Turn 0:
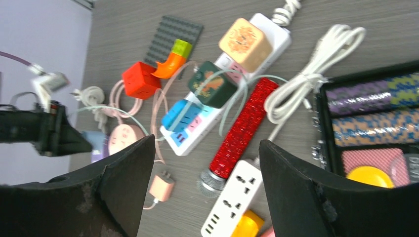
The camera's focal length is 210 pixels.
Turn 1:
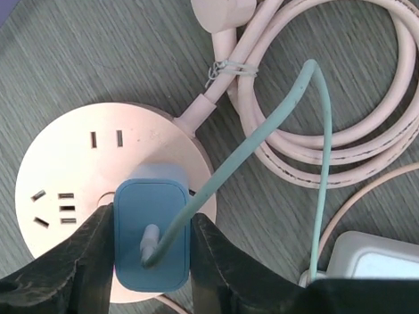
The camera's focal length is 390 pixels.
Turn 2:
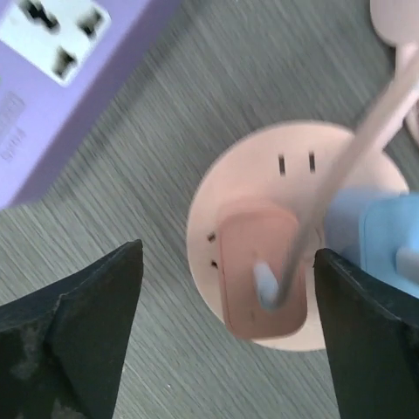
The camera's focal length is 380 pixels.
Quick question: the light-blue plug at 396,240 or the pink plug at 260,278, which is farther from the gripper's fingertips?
light-blue plug
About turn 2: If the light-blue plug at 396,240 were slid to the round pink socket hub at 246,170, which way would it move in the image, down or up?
up
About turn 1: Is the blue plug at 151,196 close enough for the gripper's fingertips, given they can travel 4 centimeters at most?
yes
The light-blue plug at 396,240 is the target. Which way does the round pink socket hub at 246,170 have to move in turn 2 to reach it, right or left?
right
